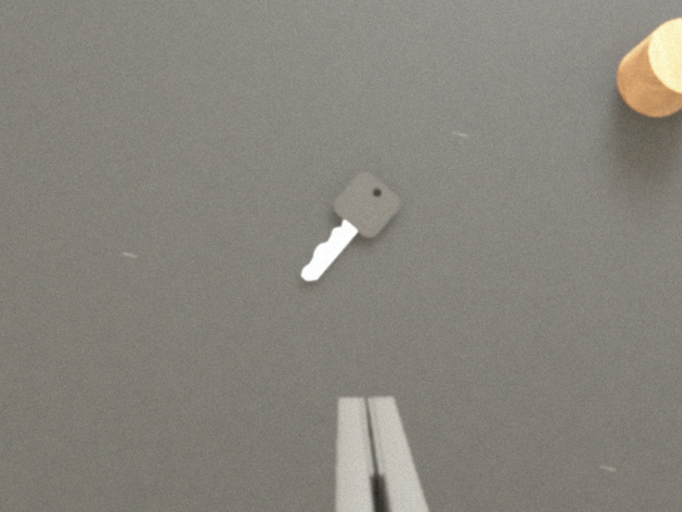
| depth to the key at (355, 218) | 25.2 cm |
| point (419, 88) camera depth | 26.7 cm |
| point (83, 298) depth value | 23.9 cm |
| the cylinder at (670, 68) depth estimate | 25.2 cm |
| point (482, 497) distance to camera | 24.2 cm |
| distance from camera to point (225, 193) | 25.2 cm |
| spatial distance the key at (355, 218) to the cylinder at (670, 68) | 15.3 cm |
